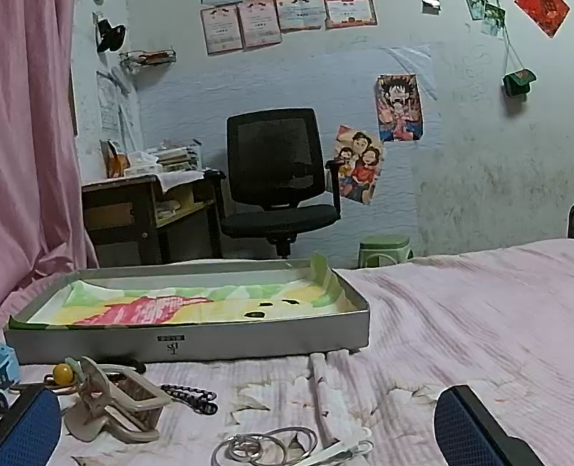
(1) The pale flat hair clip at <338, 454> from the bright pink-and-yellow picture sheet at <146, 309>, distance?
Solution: about 13.6 inches
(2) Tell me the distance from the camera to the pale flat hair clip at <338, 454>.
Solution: about 9.2 inches
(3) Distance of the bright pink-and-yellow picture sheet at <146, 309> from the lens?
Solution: about 20.2 inches
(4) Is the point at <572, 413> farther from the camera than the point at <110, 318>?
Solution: no
